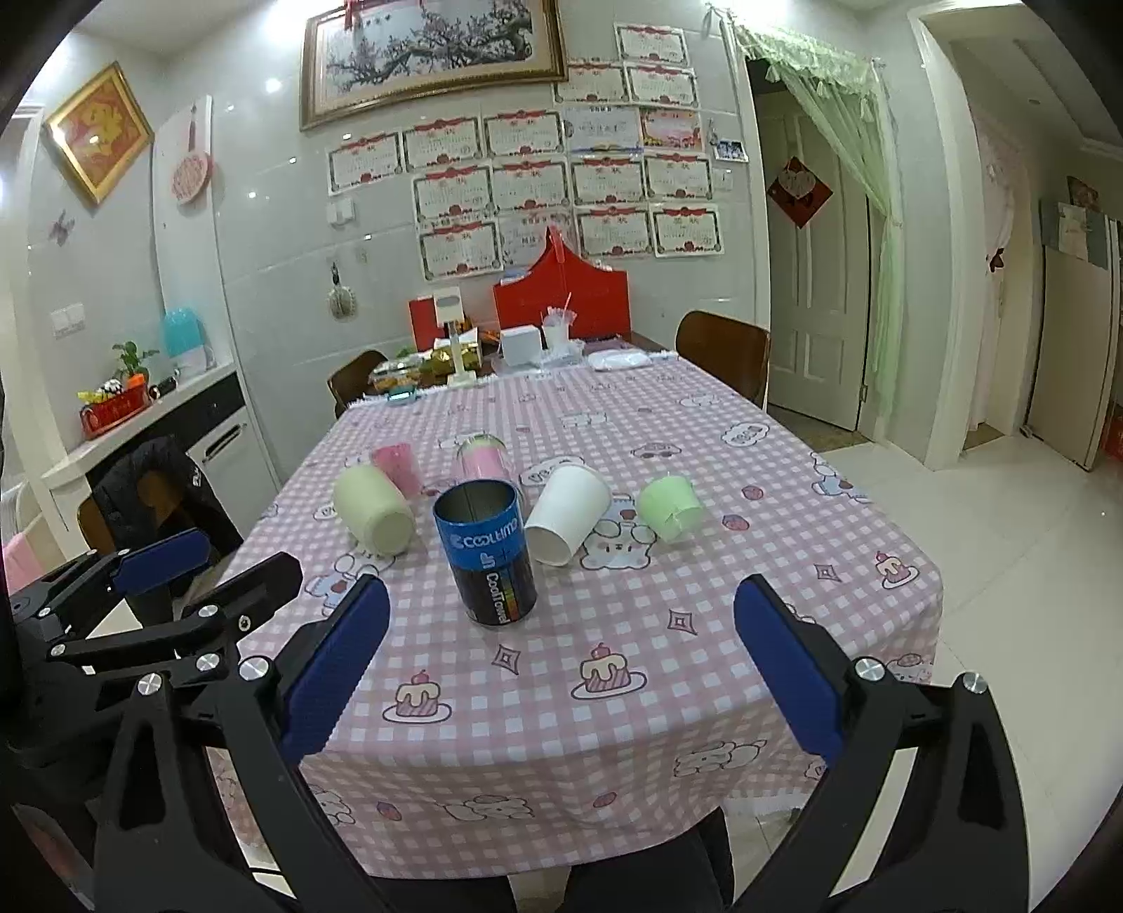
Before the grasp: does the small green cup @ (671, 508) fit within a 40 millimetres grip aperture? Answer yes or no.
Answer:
no
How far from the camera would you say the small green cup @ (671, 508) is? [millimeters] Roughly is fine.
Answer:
399 millimetres
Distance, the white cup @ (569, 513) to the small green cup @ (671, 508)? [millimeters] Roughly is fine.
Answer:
97 millimetres
